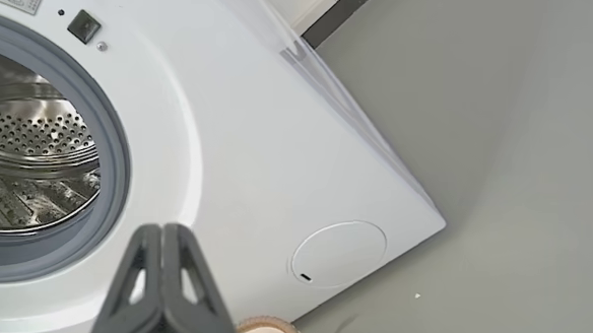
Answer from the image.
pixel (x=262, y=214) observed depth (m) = 0.559
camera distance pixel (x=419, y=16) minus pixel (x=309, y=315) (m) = 0.237
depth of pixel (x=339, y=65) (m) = 1.031
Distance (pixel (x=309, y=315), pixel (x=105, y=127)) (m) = 0.406
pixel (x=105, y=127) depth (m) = 0.466
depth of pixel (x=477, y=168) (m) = 0.709
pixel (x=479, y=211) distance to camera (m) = 0.669
